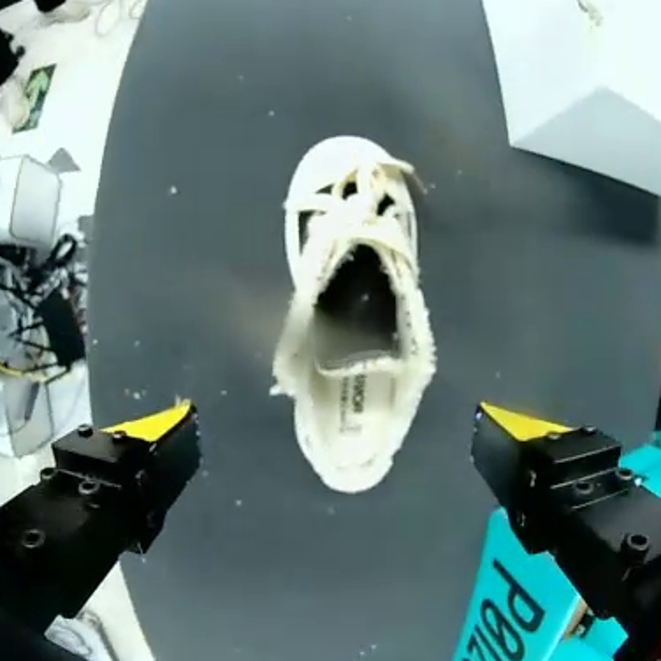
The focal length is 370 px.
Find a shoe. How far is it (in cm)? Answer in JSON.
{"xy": [352, 364], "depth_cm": 21.2}
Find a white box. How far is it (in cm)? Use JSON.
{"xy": [607, 92], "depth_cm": 19.6}
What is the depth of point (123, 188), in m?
0.28
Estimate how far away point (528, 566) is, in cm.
22.8
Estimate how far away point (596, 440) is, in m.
0.06
